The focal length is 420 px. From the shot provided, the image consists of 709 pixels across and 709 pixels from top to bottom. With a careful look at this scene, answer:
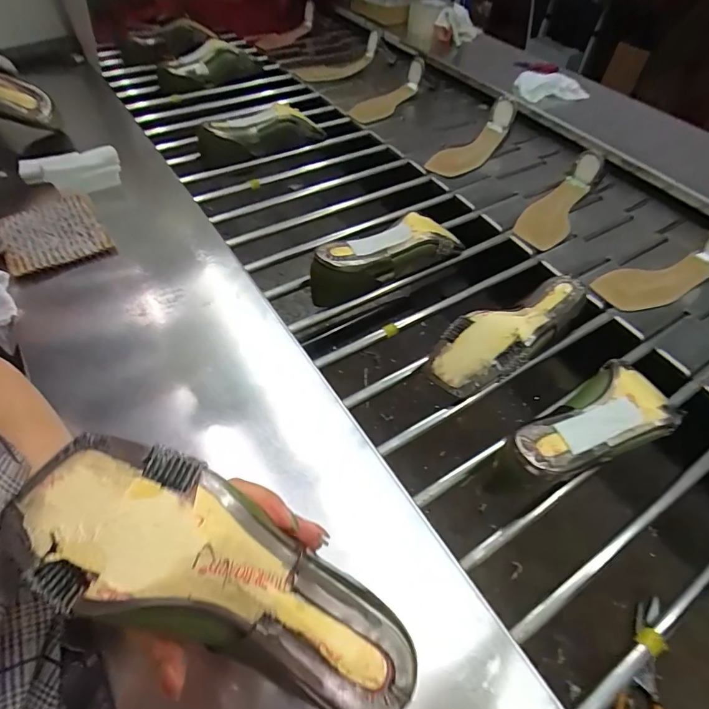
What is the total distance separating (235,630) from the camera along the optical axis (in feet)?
0.700

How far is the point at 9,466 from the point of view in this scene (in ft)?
0.813

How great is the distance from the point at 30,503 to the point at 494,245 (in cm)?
63.7

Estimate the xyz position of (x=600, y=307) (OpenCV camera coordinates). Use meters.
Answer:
(0.335, -0.064, 0.577)

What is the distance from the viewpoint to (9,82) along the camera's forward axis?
0.606 m

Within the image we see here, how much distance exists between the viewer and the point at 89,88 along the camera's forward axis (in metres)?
0.687

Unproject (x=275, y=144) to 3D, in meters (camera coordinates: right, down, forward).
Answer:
(-0.137, -0.364, 0.737)

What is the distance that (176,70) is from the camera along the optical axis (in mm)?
847

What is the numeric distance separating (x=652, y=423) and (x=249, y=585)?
0.380 metres

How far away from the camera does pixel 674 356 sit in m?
0.526

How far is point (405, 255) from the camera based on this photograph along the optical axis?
550 millimetres

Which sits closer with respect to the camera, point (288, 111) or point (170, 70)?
point (288, 111)

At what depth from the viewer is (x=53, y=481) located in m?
0.231

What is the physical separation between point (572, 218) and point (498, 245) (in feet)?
0.470

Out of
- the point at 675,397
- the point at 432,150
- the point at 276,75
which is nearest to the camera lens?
the point at 675,397

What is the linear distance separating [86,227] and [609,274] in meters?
0.706

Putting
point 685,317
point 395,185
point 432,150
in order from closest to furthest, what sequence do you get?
point 685,317, point 395,185, point 432,150

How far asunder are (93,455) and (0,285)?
13.55 inches

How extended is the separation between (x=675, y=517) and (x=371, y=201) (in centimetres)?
63.8

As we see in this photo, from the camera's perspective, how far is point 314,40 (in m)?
1.033

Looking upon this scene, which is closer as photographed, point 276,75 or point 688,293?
point 688,293

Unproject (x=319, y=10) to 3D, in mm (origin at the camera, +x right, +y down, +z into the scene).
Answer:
(-90, -876, 1079)

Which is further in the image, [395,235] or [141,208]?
[141,208]
